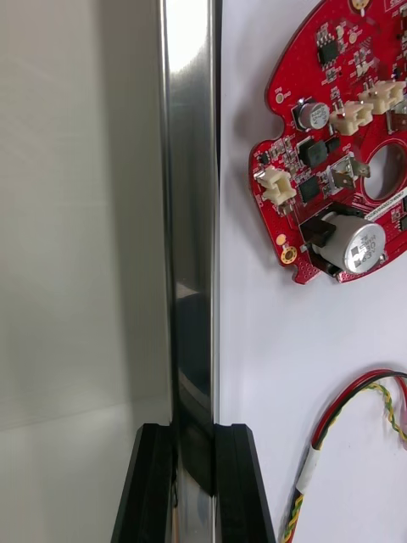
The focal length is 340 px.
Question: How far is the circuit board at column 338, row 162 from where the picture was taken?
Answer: about 127 mm

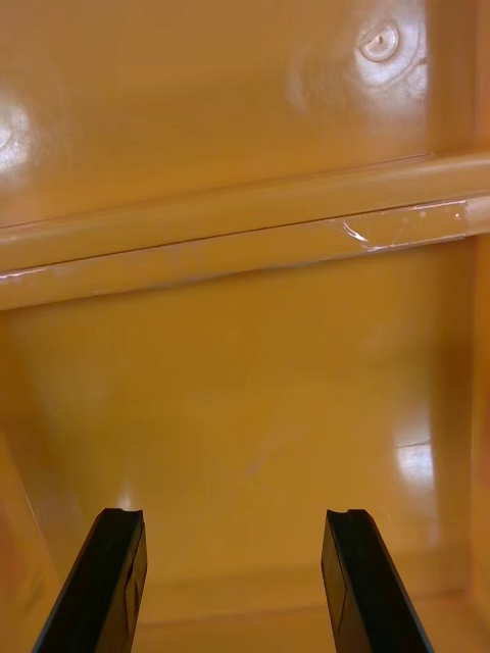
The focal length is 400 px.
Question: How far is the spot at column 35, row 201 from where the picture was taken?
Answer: about 217 mm

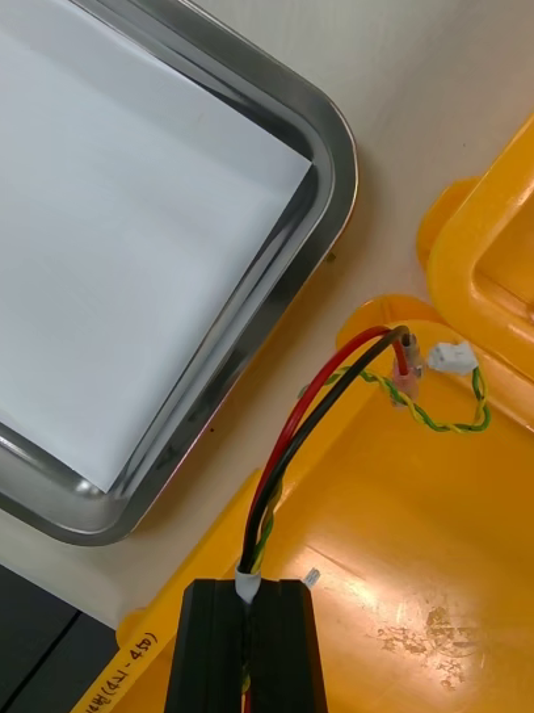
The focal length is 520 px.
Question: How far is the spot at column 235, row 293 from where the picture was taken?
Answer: about 247 mm

